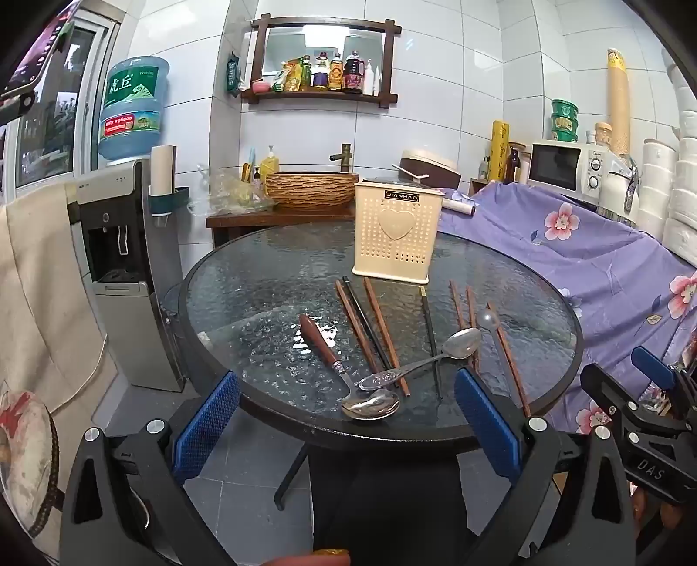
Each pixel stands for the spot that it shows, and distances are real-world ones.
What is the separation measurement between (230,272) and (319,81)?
1103 millimetres

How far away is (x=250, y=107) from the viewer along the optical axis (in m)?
1.06

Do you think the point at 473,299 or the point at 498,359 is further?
the point at 473,299

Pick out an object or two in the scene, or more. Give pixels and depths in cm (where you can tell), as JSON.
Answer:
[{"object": "round glass table", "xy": [262, 296]}, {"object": "wooden-handled spoon", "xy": [325, 346], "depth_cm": 27.3}, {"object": "purple flowered cloth", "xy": [588, 261]}, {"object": "woven basin", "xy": [312, 190], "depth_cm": 91.2}, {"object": "cream perforated utensil holder", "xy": [395, 232], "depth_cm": 41.7}, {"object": "clear plastic spoon", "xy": [488, 320]}]

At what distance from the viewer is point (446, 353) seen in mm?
277

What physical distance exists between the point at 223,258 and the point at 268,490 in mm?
710

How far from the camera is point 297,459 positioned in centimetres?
60.2

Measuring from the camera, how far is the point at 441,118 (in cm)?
117.7

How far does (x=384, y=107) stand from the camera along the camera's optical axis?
111.9cm

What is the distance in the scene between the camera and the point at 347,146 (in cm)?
114.9

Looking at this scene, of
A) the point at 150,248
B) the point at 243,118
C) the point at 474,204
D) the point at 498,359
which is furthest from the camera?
the point at 243,118

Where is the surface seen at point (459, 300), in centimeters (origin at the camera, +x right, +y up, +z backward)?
(17.8, -1.2, -40.1)

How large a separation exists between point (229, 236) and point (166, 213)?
0.923 ft

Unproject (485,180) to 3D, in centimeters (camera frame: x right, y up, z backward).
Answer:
(76.9, 62.9, -125.5)

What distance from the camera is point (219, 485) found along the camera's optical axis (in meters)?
0.62

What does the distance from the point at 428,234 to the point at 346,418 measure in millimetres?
312

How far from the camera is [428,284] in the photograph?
1.474 feet

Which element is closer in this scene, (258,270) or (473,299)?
(473,299)
